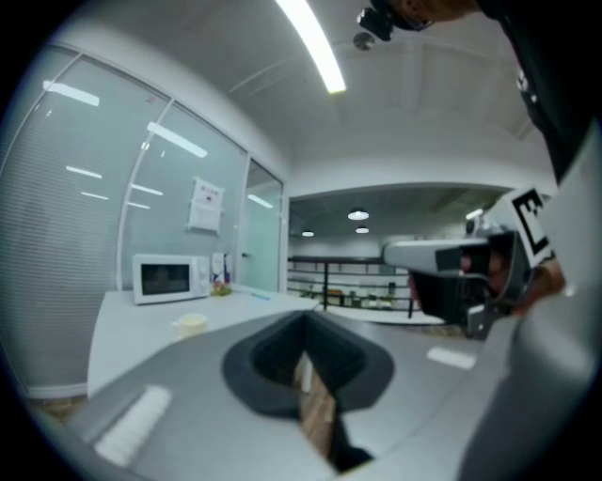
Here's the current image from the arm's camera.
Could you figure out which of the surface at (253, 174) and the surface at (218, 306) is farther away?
the surface at (253, 174)

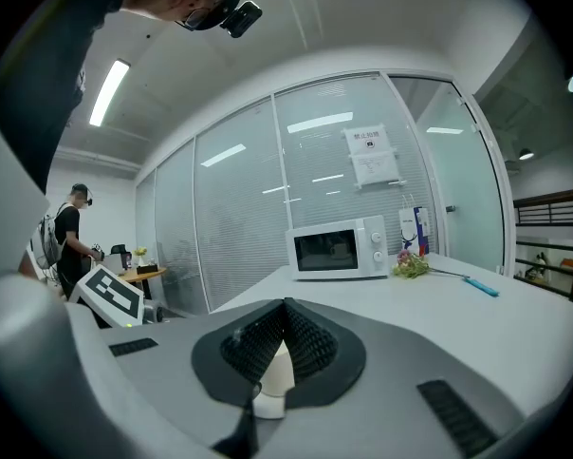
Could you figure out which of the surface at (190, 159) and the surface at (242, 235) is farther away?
the surface at (190, 159)

